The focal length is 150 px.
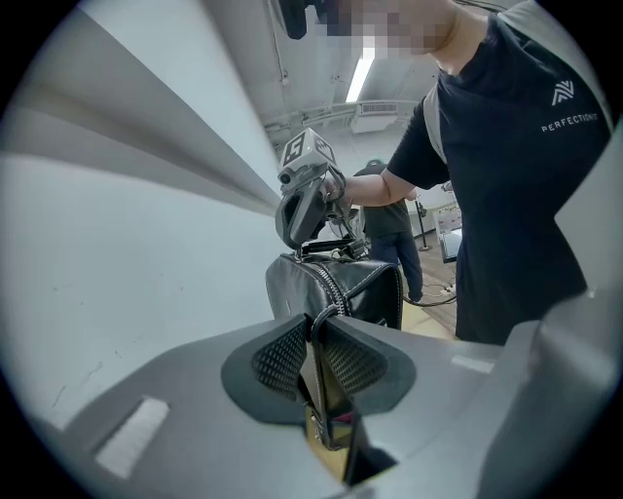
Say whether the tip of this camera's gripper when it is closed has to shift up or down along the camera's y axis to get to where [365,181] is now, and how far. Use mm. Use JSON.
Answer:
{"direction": "up", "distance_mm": 210}

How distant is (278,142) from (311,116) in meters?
0.847

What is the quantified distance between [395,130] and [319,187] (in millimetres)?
4085

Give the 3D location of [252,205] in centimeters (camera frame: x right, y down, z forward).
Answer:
(-42.5, -28.5, 96.9)

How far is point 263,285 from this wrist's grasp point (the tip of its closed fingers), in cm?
77.5

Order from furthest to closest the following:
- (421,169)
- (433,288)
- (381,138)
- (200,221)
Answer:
(381,138)
(433,288)
(200,221)
(421,169)

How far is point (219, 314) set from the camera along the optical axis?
0.399 m

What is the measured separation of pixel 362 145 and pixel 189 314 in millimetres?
3688

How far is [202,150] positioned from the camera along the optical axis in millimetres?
372

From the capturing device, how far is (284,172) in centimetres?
22.7

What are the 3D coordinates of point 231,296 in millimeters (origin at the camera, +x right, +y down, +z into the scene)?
(-305, 190, 489)

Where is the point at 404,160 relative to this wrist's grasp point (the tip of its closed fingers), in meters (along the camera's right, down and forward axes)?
(0.215, -0.263, 0.186)

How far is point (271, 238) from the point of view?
4.035ft

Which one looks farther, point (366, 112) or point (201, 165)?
point (366, 112)

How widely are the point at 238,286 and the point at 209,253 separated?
189mm

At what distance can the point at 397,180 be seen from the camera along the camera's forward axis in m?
0.328

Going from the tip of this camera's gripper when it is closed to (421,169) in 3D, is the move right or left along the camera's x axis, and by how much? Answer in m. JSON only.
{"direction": "right", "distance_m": 0.253}

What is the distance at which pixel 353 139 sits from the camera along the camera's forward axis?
8.963 ft

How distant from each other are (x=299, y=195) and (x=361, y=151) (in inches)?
133.87

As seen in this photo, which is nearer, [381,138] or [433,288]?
[433,288]

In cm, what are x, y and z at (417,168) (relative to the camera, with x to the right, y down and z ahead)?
(25.0, -18.7, 28.6)

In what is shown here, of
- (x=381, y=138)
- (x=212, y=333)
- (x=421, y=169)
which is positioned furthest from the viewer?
(x=381, y=138)

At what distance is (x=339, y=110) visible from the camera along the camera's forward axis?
2.143 m

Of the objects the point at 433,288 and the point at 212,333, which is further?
the point at 433,288

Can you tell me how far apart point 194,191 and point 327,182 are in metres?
0.478

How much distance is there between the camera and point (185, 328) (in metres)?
0.260

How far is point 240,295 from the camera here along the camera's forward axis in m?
0.555
